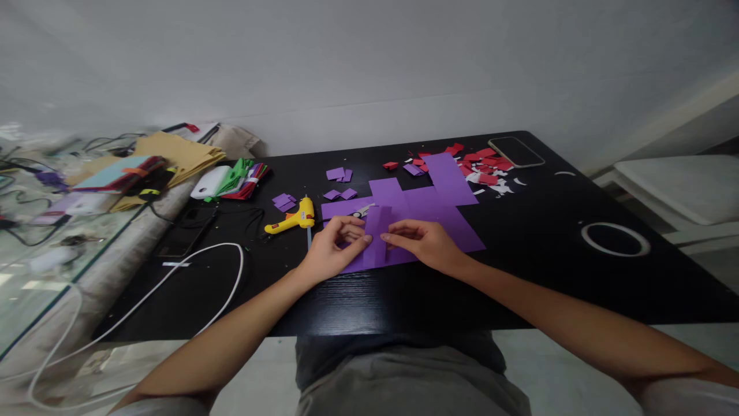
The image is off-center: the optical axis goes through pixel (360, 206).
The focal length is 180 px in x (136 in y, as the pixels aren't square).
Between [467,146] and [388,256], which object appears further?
[467,146]

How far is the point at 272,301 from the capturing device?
0.259m

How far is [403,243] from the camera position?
0.905ft

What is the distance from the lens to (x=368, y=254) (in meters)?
0.298

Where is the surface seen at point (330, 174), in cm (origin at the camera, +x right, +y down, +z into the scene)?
(-8.1, -11.5, 49.9)

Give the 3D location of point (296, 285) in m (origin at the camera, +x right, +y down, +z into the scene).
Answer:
(-0.092, 0.150, 0.263)

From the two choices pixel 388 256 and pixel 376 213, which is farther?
pixel 388 256

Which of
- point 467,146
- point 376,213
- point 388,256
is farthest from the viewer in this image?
point 467,146

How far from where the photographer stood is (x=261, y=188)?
534 mm

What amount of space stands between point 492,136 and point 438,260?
52.5 centimetres

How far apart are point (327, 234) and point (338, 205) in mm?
176

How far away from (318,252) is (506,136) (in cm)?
64.1

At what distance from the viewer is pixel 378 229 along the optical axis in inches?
11.64

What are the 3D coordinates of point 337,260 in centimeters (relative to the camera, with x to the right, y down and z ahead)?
(-3.4, 10.1, 26.2)

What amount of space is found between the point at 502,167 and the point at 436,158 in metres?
0.161

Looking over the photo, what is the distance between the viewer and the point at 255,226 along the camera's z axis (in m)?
0.447

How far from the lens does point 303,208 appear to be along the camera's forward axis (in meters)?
0.421

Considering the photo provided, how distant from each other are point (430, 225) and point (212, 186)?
0.564 m

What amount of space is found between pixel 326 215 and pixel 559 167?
574mm

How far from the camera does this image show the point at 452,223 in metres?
0.379

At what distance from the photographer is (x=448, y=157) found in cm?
48.2

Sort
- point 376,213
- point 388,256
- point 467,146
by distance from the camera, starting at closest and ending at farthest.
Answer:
point 376,213, point 388,256, point 467,146
